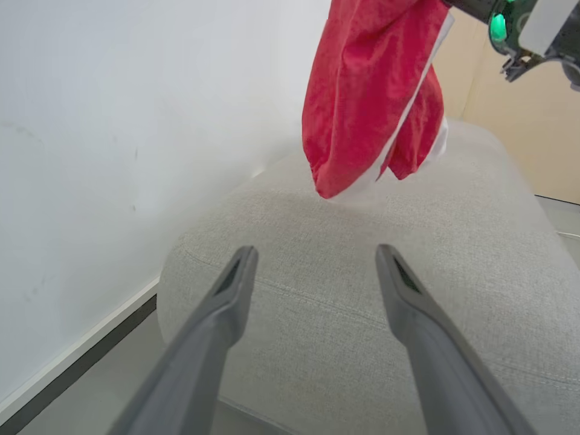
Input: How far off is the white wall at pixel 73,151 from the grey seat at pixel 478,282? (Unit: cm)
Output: about 57.6 cm
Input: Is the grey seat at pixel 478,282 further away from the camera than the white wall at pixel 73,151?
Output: no
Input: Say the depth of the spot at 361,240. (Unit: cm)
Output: about 35.3 cm
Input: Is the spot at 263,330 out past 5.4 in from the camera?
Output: yes
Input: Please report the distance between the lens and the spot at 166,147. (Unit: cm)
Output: about 62.1 cm
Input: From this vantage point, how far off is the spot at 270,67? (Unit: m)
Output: about 0.878 m
